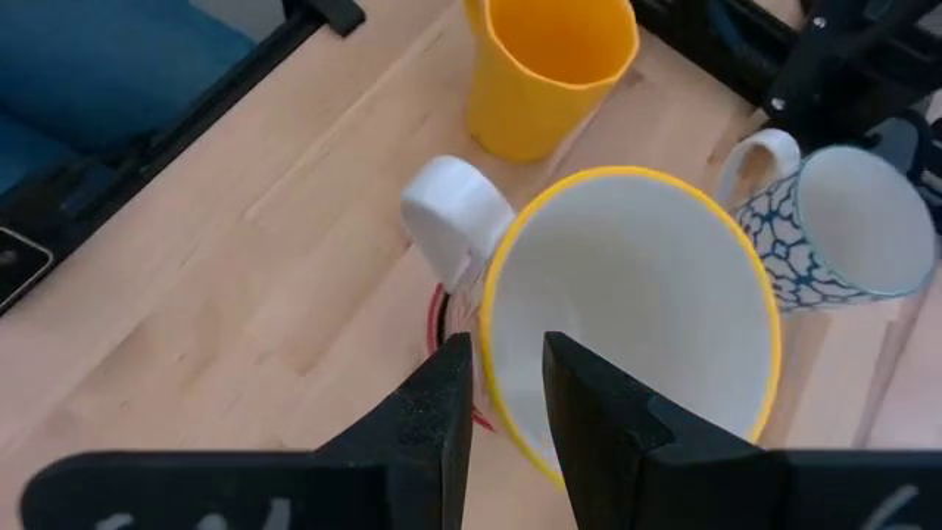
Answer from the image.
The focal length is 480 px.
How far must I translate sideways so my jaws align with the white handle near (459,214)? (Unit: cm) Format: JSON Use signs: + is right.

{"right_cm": -1.2}

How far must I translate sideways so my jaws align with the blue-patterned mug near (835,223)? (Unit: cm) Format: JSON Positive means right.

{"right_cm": 20.0}

